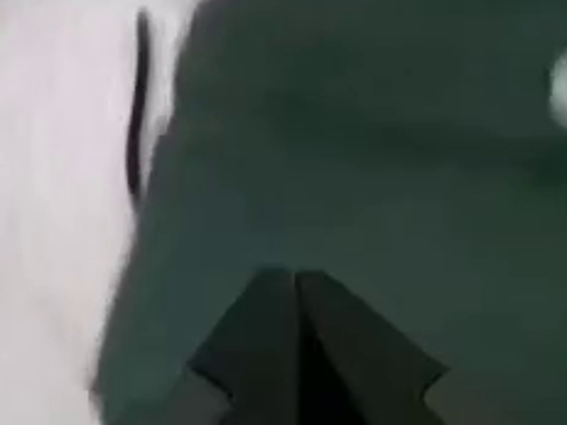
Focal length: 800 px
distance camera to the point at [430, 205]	10.3 inches.
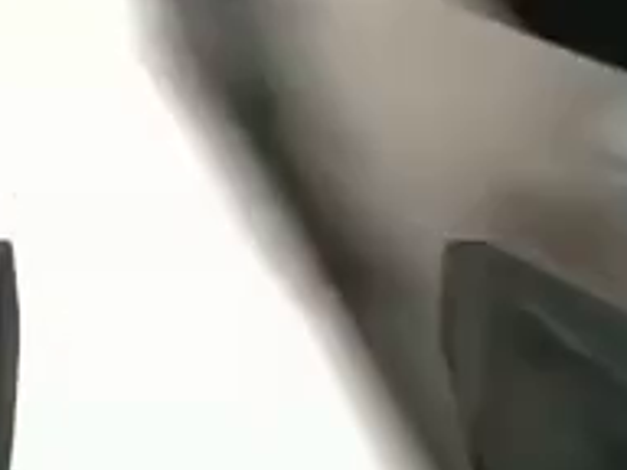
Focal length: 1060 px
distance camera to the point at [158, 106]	12.0 inches.
